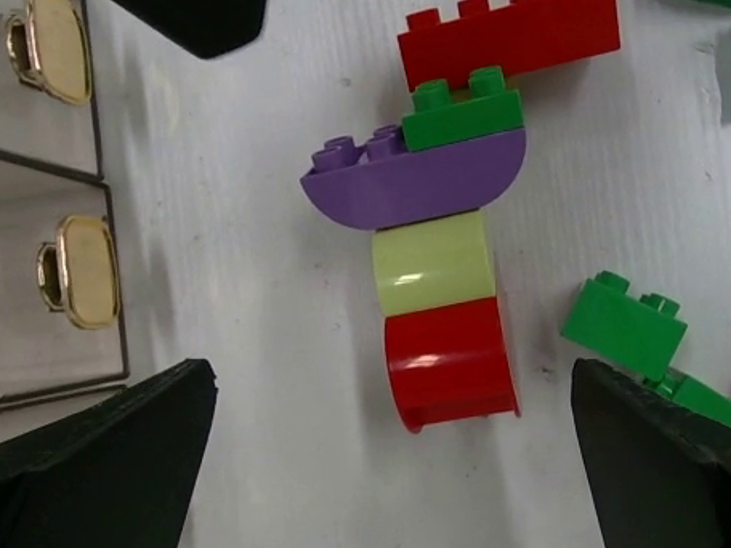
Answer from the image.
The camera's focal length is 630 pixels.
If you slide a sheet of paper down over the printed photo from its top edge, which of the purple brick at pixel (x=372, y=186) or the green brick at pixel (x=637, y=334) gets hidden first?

the purple brick

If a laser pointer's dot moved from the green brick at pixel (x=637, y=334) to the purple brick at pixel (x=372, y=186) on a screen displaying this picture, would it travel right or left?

left

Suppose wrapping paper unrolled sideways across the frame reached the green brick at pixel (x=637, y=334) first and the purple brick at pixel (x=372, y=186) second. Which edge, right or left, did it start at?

right

